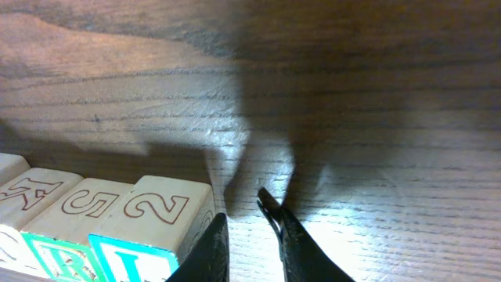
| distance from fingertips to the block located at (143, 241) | 3.7 cm |
